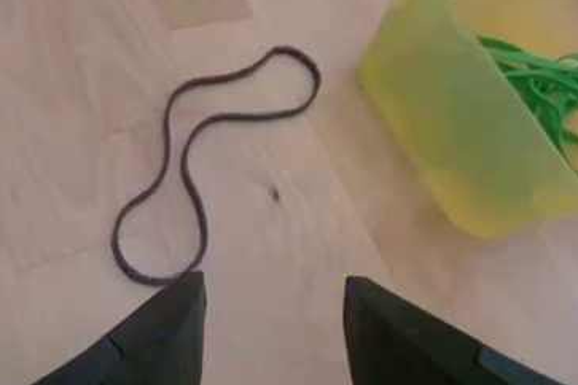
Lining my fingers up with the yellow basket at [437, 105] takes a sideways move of 78 mm right.
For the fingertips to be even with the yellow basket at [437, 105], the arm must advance 130 mm.
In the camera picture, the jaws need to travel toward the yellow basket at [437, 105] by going up.
